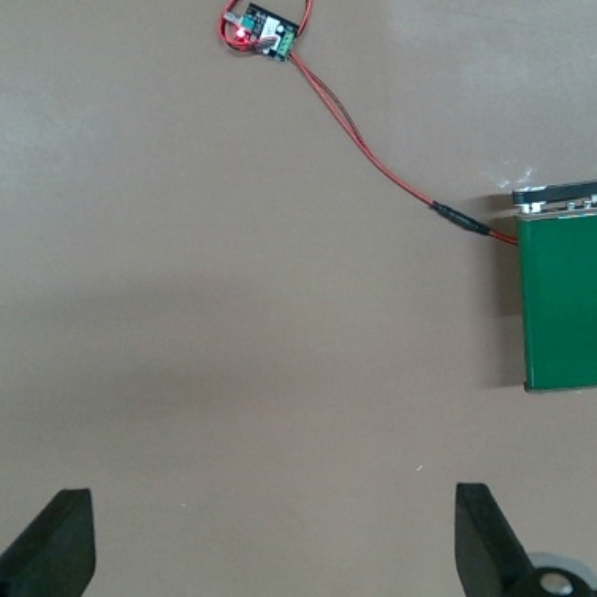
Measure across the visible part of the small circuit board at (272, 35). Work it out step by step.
Actual size ≈ 5.0 cm
Edge pixels: (240, 19), (291, 45)
Apparent size = sqrt((291 - 240)^2 + (45 - 19)^2) = 57 px
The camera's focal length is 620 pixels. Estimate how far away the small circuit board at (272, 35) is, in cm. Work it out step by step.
Depth = focal length * actual size / apparent size = 620 * 5.0 / 57 = 54.4 cm
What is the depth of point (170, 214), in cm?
58.5
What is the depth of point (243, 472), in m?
0.631
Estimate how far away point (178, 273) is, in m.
0.595
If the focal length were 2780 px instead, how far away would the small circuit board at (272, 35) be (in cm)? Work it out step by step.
Depth = focal length * actual size / apparent size = 2780 * 5.0 / 57 = 243.9 cm
